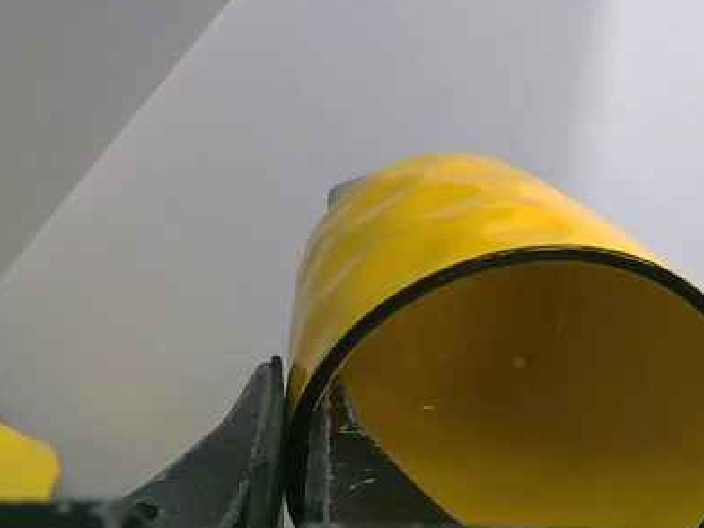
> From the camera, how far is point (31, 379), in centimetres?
Around 81.7 cm.
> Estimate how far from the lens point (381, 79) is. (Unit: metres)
About 0.755 m from the camera.
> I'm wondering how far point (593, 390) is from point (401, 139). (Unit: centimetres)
59.0 cm or so.
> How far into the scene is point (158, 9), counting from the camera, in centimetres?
Roughly 73.4 cm.
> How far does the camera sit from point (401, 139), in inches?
The depth is 29.3 in.
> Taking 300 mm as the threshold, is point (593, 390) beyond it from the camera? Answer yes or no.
No.
